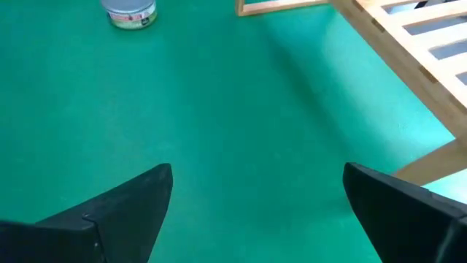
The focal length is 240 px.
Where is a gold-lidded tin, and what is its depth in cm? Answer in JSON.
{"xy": [132, 13], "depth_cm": 38.5}
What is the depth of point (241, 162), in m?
0.300
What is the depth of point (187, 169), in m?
0.288
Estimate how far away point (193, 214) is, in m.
0.262
